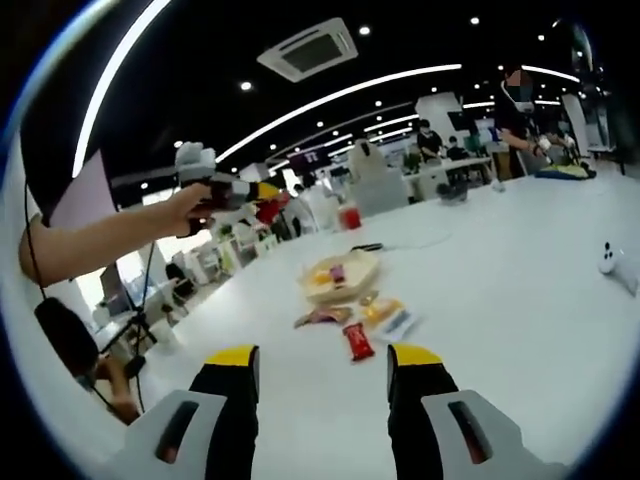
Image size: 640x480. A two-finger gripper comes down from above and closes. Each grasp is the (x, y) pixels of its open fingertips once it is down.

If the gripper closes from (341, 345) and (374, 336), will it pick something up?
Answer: Yes

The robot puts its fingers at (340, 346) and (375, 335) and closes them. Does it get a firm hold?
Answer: Yes

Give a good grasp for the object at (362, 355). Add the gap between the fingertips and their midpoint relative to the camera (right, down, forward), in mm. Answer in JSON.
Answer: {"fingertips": [[343, 346], [372, 335]], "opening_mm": 48, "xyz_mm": [53, 146, 307]}

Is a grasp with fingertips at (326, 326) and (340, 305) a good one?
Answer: Yes

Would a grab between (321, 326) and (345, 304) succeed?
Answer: Yes

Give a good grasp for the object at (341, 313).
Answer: [[325, 326], [335, 305]]

